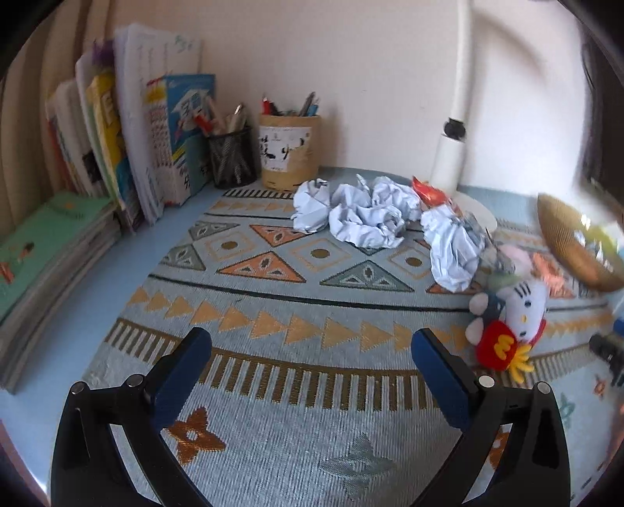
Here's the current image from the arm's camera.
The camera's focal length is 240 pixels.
What's the extra depth of the spot at pixel (374, 174) beyond the spot at pixel (468, 362) in millimeters? A rough figure will do.
Answer: 263 millimeters.
depth from camera for the patterned rug near (272, 449)
[millimeters] A rough figure will do.
Answer: 106 millimeters.
If you stretched a string from the patterned rug near (272, 449) straight to the spot at pixel (436, 360), how long would it be in millimeters? A rough figure will do.
Answer: 103 millimeters.
Could you estimate how far the spot at pixel (397, 182) is from the camera in millimeters? A rough figure will do.
Answer: 395 millimeters.
